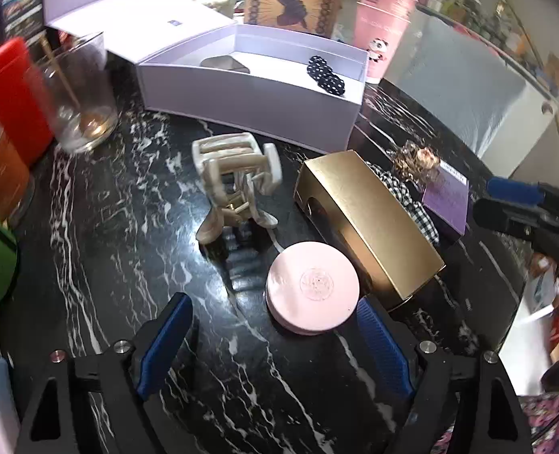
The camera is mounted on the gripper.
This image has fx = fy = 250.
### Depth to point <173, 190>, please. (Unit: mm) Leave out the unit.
170

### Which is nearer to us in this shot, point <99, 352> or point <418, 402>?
point <418, 402>

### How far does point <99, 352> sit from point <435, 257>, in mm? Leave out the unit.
204

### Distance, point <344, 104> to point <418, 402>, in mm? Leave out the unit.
185

